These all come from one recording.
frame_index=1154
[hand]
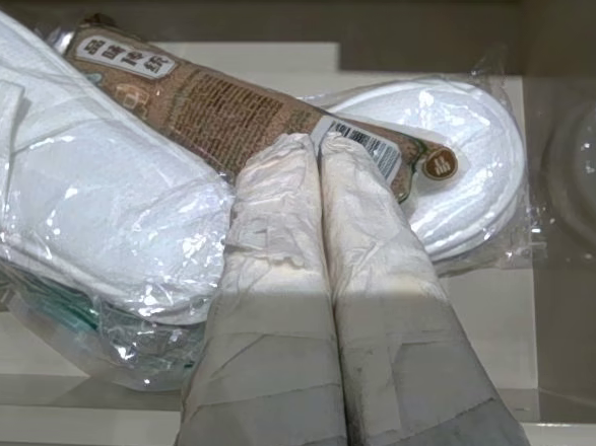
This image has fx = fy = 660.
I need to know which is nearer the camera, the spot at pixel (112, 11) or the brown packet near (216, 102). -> the brown packet near (216, 102)
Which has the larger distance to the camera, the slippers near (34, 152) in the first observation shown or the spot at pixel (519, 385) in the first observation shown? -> the spot at pixel (519, 385) in the first observation shown
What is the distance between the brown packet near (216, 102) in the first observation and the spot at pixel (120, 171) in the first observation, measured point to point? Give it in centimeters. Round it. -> 7 cm
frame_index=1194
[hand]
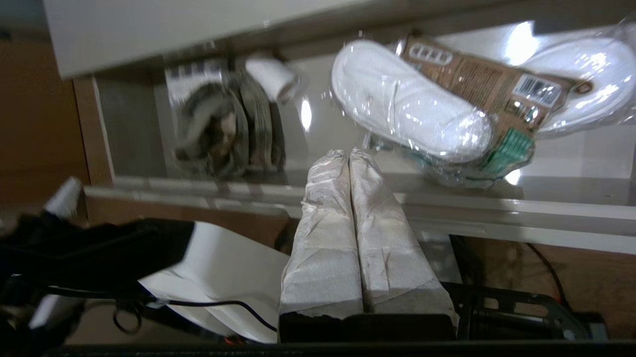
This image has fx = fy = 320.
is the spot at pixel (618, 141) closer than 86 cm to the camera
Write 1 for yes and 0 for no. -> 1
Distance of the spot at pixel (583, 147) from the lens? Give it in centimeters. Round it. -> 47 cm
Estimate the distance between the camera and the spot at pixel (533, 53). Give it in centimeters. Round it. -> 47 cm
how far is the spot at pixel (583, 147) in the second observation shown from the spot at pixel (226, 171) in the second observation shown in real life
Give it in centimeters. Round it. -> 62 cm
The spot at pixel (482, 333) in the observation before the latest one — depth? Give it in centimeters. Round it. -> 42 cm
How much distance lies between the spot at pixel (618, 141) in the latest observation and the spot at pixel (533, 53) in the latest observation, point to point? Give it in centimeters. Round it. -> 17 cm
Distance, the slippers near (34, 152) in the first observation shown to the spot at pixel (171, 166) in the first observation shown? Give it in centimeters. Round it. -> 7 cm
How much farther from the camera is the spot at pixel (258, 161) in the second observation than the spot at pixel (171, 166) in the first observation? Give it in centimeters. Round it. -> 36 cm
